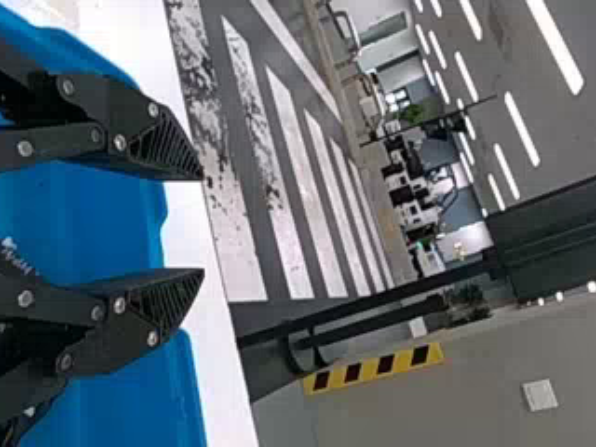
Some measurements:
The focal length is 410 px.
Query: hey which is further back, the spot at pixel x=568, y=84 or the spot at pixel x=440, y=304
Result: spot at pixel x=568, y=84
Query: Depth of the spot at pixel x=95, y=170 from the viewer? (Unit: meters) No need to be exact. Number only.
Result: 0.3
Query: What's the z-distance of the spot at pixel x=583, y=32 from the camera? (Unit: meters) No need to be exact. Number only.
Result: 3.3
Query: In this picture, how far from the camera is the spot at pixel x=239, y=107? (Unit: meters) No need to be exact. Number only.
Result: 2.9
